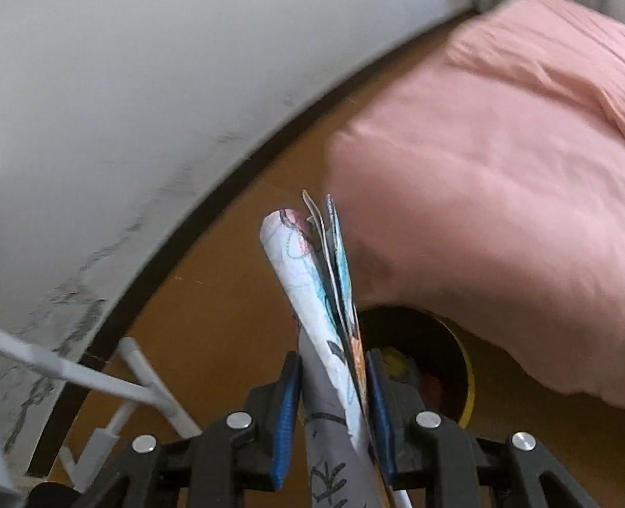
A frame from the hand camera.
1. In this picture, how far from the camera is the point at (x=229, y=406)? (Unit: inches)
26.6 inches
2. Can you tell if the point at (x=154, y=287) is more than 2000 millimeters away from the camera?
no
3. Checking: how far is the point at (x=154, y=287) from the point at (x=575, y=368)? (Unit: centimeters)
105.2 centimeters
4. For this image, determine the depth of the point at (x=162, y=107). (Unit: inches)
27.6 inches
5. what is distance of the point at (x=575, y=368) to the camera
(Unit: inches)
9.8 inches
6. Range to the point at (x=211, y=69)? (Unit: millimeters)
751 millimeters
